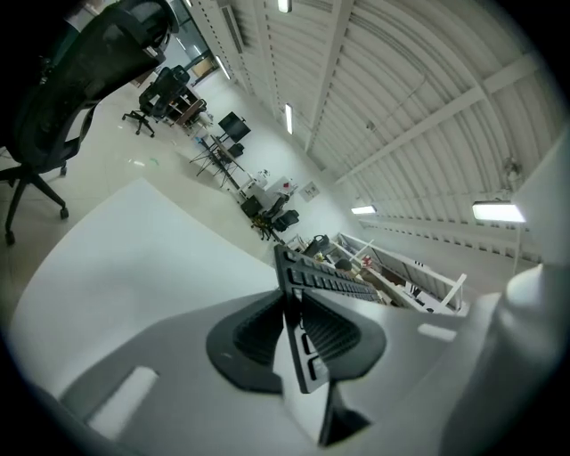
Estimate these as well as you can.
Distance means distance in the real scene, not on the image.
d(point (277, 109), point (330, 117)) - 2.26 m
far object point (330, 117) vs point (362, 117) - Point (330, 117)
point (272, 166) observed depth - 4.07 m
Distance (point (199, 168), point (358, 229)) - 4.91 m
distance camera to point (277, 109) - 3.46 m
